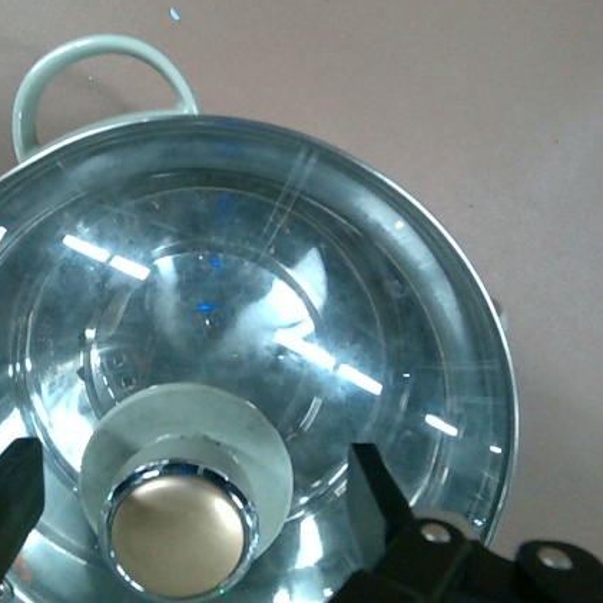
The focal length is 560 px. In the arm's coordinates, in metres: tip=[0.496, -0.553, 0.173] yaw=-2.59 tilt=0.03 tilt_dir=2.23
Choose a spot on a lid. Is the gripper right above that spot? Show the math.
Lid: at (228, 255)
Where the gripper would land: (195, 475)
Offset right in the image ≈ 0.010 m
Offset up in the image ≈ 0.051 m
Image right, in the arm's axes = (cos(yaw), sin(yaw)) = (cos(-2.59), sin(-2.59)) = (-0.852, -0.524)
Image up, in the arm's axes = (-sin(yaw), cos(yaw)) = (0.524, -0.852)
Move = offset right × image right + offset up × image up = 0.010 × (-0.852, -0.524) + 0.051 × (0.524, -0.852) = (0.018, -0.049) m
Target = tip + move = (0.496, -0.553) + (0.018, -0.049) = (0.514, -0.602) m
Length of the move = √(0.018² + (-0.049)²) = 0.052 m
Lined up (within 0.02 m)? 0.052 ≥ 0.02, so no
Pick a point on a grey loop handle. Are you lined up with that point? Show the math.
Grey loop handle: at (93, 45)
Where the gripper would land: (195, 475)
Offset right in the image ≈ -0.036 m
Offset up in the image ≈ 0.137 m
Image right, in the arm's axes = (cos(yaw), sin(yaw)) = (cos(-2.59), sin(-2.59)) = (-0.852, -0.524)
Image up, in the arm's axes = (-sin(yaw), cos(yaw)) = (0.524, -0.852)
Move = offset right × image right + offset up × image up = -0.036 × (-0.852, -0.524) + 0.137 × (0.524, -0.852) = (0.102, -0.098) m
Target = tip + move = (0.496, -0.553) + (0.102, -0.098) = (0.598, -0.651) m
Length of the move = √(0.102² + (-0.098)²) = 0.141 m
Lined up (within 0.02 m)? 0.141 ≥ 0.02, so no
